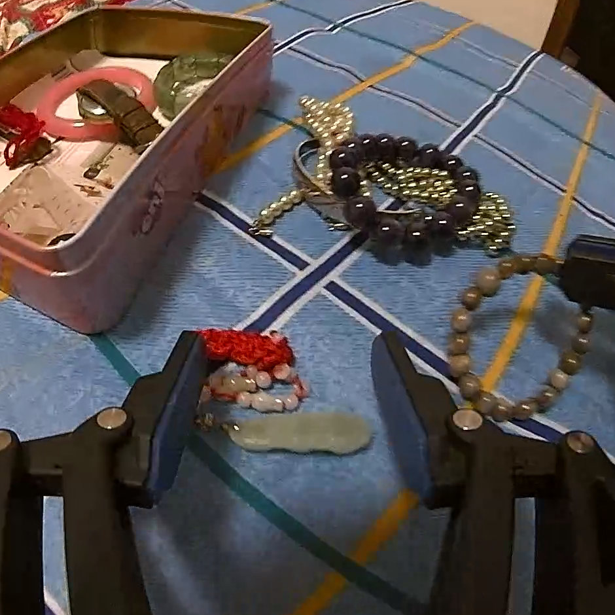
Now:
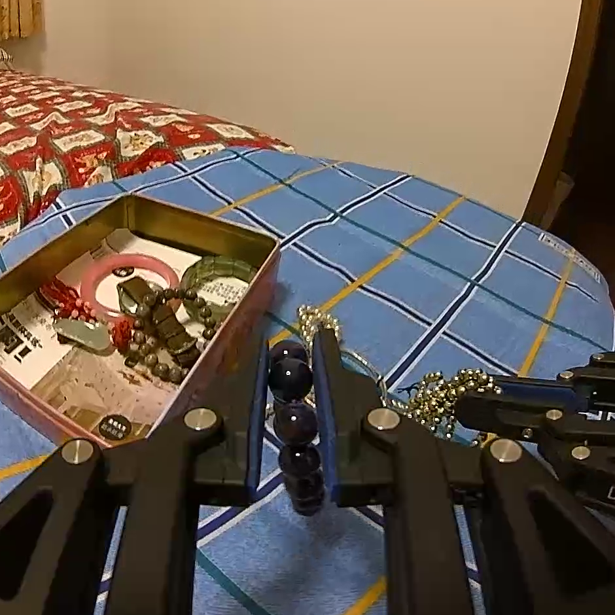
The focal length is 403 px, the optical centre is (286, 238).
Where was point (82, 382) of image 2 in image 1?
[30, 204]
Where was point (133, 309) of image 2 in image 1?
[96, 111]
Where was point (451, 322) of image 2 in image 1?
[481, 127]
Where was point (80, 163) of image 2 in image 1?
[49, 15]
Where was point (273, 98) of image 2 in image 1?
out of view
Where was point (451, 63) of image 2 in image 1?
out of view
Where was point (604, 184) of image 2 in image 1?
[610, 63]
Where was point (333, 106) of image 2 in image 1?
out of view
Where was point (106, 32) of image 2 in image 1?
out of view
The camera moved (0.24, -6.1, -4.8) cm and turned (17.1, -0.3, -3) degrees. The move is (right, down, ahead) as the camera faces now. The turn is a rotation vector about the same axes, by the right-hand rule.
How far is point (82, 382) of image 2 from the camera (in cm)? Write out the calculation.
Match in image 1: (30, 204)
Lens distortion: too large to triangulate
Estimated depth ≈ 21.2 cm
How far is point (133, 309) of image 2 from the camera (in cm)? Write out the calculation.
Match in image 1: (96, 111)
Lens distortion: too large to triangulate
Estimated depth ≈ 24.9 cm
